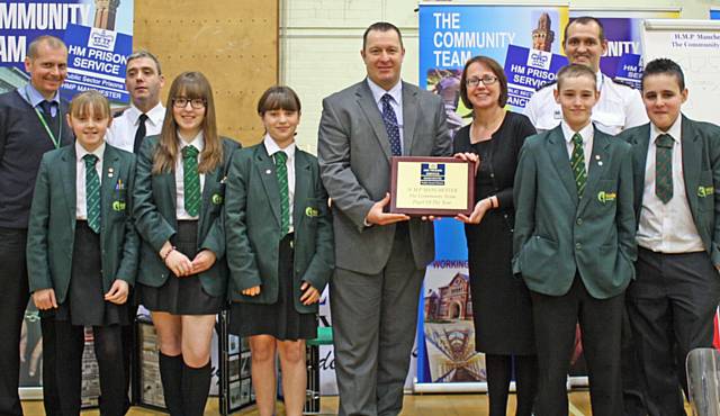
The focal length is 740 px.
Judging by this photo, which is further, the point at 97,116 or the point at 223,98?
the point at 223,98

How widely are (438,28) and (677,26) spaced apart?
4.23 ft

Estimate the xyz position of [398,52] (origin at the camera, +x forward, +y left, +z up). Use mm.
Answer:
(3145, -164, 658)

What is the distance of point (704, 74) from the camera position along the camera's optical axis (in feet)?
13.3

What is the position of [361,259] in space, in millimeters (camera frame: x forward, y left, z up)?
(3068, -7, -211)

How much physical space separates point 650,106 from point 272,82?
2523mm

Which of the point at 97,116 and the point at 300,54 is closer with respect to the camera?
the point at 97,116

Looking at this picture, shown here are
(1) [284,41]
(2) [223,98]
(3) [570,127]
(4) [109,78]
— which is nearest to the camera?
(3) [570,127]

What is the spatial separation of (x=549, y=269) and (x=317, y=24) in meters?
3.79

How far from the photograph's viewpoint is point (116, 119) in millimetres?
3686

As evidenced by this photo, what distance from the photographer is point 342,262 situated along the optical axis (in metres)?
3.11

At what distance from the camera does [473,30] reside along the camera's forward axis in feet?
14.1

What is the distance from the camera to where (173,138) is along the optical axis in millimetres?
3131

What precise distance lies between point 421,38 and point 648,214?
184cm

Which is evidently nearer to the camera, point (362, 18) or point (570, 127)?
point (570, 127)

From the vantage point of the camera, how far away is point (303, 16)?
19.7 feet

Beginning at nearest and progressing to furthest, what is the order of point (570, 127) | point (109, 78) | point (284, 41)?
point (570, 127), point (109, 78), point (284, 41)

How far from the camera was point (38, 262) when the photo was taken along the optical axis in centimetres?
304

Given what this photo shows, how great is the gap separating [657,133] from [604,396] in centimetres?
108

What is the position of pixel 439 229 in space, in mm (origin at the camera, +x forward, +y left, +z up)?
(4301, -458, -127)

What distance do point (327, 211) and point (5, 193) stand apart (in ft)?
4.59

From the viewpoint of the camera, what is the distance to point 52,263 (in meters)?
3.07

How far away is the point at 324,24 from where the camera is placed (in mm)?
6016
